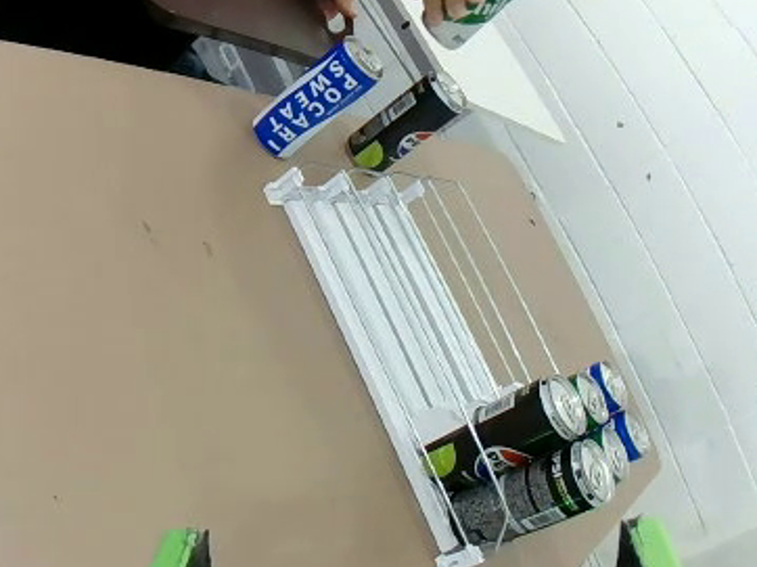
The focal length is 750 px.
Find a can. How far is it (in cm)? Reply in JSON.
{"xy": [348, 70], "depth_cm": 65.5}
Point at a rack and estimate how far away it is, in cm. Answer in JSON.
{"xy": [421, 289], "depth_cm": 80.1}
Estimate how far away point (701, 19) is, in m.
1.80
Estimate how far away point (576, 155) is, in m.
2.08
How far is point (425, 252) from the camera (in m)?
0.85
